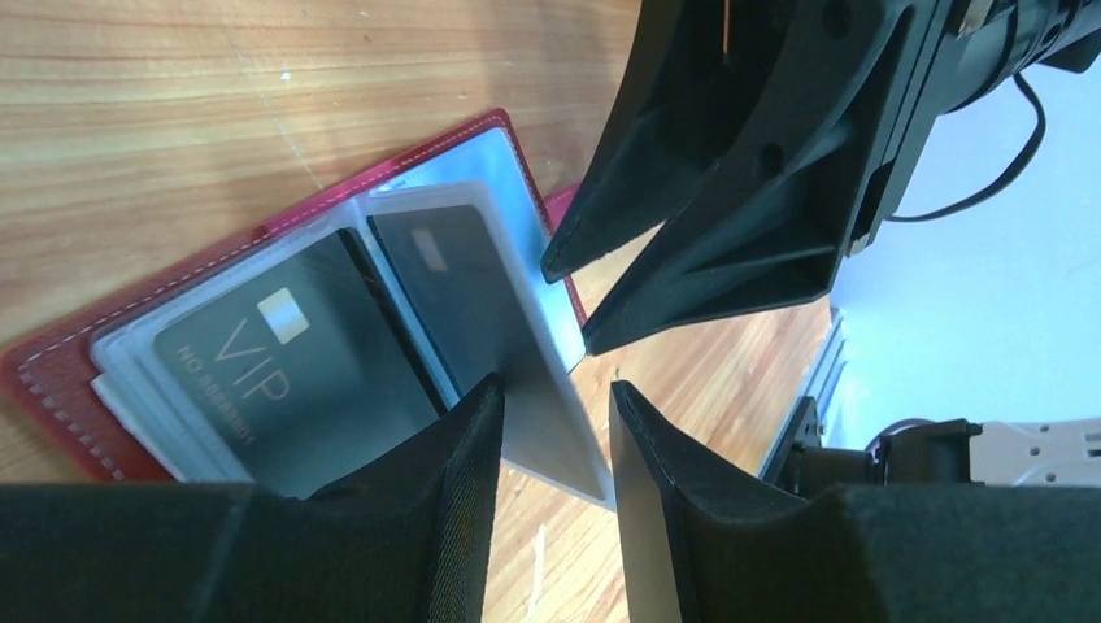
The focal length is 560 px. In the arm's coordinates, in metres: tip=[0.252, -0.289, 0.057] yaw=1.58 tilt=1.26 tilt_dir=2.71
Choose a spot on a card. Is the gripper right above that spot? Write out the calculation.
Card: pixel (288, 357)
Where the gripper would land: (434, 387)
Error right in the image ≈ -0.055 m
Error up in the image ≈ 0.005 m
Image right, in the arm's axes = (cos(yaw), sin(yaw)) = (cos(1.58), sin(1.58)) = (-0.009, 1.000)
Image up, in the arm's axes = (-sin(yaw), cos(yaw)) = (-1.000, -0.009)
Move = error right × image right + error up × image up = -0.055 × (-0.009, 1.000) + 0.005 × (-1.000, -0.009) = (-0.005, -0.055) m
Target = tip + move = (0.252, -0.289) + (-0.005, -0.055) = (0.247, -0.344) m
Length of the move = √((-0.005)² + (-0.055)²) = 0.055 m
Lined up (within 0.02 m)? 0.055 ≥ 0.02, so no
